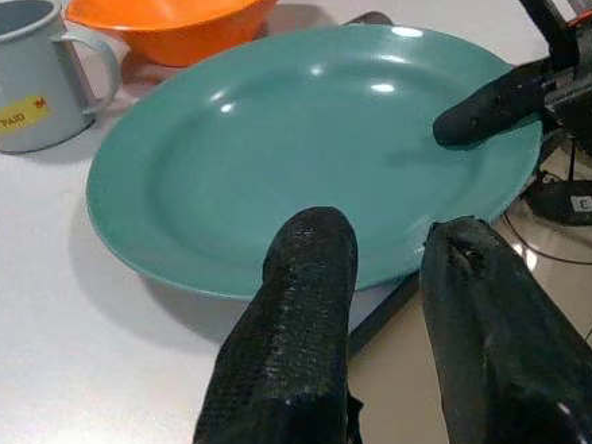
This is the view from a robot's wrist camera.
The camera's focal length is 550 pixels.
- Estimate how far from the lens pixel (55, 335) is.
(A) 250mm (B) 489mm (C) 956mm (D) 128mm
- (A)
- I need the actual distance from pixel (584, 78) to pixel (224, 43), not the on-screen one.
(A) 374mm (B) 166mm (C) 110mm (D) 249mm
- (D)
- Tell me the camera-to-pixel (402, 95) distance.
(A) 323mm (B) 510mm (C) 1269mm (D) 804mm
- (A)
